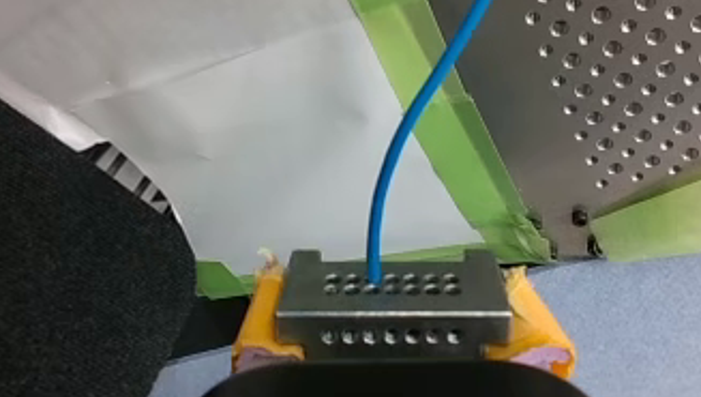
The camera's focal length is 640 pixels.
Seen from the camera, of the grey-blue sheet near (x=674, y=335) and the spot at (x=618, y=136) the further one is the grey-blue sheet near (x=674, y=335).
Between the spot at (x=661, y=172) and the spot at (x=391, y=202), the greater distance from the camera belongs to the spot at (x=391, y=202).
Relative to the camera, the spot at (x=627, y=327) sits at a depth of 0.460 m.
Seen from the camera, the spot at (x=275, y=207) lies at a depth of 0.494 m.
